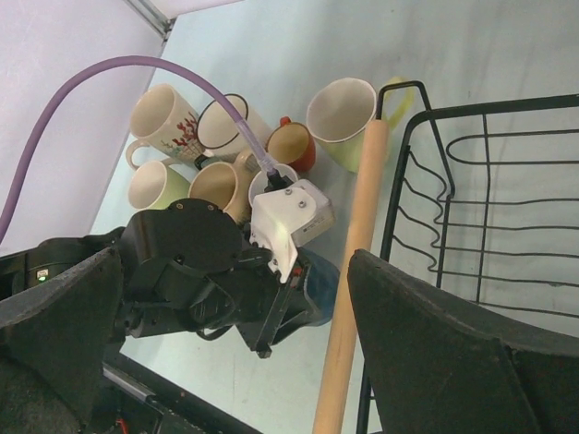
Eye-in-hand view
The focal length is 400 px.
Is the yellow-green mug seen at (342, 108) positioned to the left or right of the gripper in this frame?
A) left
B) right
B)
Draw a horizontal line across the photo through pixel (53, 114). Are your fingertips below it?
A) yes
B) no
A)
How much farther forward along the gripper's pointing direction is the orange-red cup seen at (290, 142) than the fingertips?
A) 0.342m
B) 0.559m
A)
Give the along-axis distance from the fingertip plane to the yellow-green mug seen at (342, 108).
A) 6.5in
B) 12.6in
B)
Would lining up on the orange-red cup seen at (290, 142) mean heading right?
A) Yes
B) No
A)
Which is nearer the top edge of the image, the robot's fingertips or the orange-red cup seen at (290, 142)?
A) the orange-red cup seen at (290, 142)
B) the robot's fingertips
A)
